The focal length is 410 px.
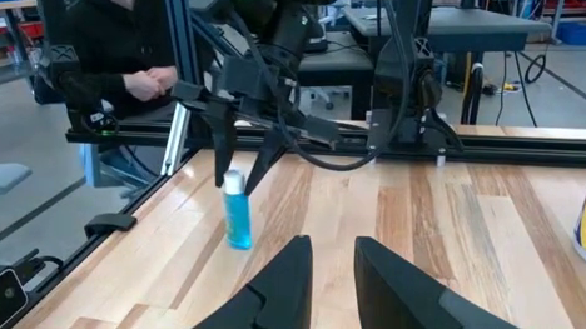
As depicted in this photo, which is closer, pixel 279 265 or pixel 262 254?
pixel 279 265

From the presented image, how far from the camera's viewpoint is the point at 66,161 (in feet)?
9.500

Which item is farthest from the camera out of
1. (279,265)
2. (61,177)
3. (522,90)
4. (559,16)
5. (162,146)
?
(559,16)

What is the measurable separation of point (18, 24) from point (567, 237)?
16.849 ft

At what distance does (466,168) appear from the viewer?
0.628m

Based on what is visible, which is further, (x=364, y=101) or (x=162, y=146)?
(x=364, y=101)

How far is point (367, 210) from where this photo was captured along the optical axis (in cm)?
52.9

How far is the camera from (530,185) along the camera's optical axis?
57.0 centimetres

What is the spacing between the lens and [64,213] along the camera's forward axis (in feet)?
7.353

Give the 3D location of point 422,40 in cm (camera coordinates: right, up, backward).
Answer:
(18.8, 17.9, -59.6)

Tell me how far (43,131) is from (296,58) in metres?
3.751

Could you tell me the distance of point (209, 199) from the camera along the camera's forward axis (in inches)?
22.65

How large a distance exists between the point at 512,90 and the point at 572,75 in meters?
0.969

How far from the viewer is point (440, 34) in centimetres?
107.4

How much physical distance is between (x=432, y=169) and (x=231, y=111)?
1.142ft

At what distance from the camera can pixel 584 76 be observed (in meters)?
4.116

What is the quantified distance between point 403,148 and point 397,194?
5.02 inches

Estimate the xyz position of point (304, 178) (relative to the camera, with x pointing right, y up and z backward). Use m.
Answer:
(0.018, -0.022, -0.620)

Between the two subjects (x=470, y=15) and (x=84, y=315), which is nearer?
(x=84, y=315)

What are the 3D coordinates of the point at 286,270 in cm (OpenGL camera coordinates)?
(-0.1, -2.2, -8.2)

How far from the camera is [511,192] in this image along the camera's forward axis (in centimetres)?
55.7

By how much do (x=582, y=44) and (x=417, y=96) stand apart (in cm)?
579.4

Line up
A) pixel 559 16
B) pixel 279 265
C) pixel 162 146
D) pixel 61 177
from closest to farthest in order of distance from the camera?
1. pixel 279 265
2. pixel 162 146
3. pixel 61 177
4. pixel 559 16
